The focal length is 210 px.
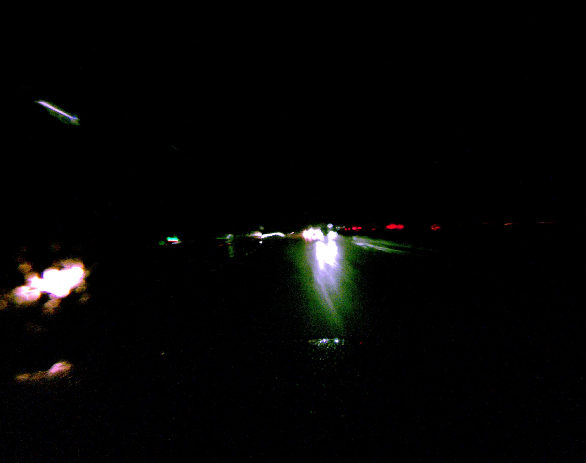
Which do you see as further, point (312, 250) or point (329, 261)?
point (312, 250)

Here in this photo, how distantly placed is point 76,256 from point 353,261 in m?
9.98

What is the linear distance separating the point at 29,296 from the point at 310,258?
1021cm

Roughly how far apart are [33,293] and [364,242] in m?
21.1

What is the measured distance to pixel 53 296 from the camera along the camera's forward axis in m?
2.99

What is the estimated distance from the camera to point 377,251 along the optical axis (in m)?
14.8

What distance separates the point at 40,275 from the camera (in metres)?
2.96

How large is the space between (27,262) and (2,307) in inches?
31.2

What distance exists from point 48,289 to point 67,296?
0.23m

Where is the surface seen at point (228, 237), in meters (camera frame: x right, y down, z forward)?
(-3.04, 0.18, 9.57)

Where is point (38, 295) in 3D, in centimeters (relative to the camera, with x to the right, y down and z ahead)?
(-368, 88, 296)

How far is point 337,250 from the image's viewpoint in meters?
16.2

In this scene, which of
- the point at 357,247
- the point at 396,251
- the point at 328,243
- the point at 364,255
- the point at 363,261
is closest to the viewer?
the point at 363,261

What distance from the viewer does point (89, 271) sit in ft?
10.6

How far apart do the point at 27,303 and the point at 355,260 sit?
420 inches

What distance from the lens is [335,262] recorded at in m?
10.5

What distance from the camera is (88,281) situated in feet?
10.5

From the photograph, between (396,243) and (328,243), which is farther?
(328,243)

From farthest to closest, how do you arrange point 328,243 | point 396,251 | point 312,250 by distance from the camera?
1. point 328,243
2. point 312,250
3. point 396,251

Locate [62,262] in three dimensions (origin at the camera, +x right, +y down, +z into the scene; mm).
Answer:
(-3353, 415, 2974)

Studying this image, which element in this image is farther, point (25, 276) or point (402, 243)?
point (402, 243)

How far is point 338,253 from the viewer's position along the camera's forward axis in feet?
45.8

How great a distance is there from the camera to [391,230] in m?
20.6
